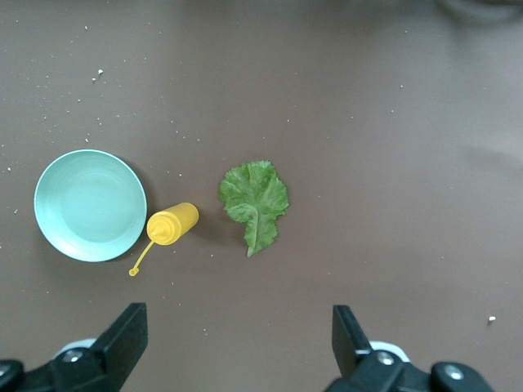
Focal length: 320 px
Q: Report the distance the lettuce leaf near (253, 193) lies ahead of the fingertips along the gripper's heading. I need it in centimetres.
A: 40.6 cm
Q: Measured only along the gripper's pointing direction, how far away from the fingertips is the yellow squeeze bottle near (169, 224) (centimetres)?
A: 26.5 cm
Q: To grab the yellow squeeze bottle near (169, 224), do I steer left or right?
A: left
